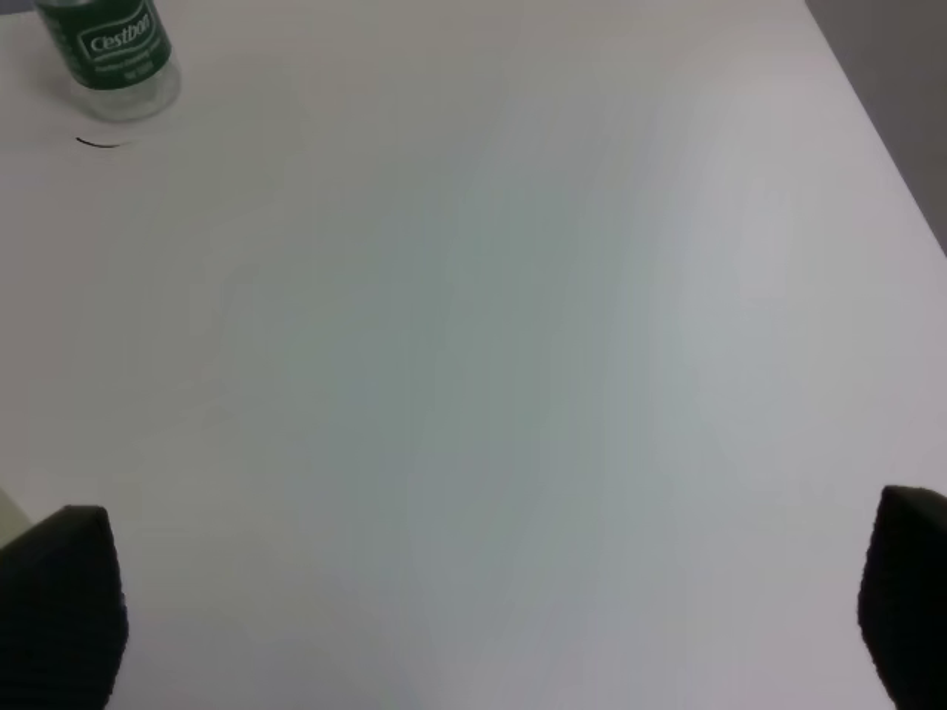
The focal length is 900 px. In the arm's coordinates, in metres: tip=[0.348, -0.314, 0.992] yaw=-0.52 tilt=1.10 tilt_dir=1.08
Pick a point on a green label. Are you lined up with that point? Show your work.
Green label: pixel (113, 43)
Where the gripper would land, going straight down: below the picture
Error right in the picture: about -0.180 m
Error up in the picture: about 0.359 m
Picture right, in the arm's axes = (cos(yaw), sin(yaw)) = (cos(-0.52), sin(-0.52)) = (0.868, -0.497)
Picture up, in the arm's axes = (-sin(yaw), cos(yaw)) = (0.497, 0.868)
Move = error right * picture right + error up * picture up = -0.180 * (0.868, -0.497) + 0.359 * (0.497, 0.868) = (0.022, 0.401) m
New position = tip + move = (0.348, -0.314) + (0.022, 0.401) = (0.370, 0.087) m
Length of the move = sqrt(0.022^2 + 0.401^2) = 0.402 m
Lined up (within 0.02 m)? 0.402 >= 0.02, so no
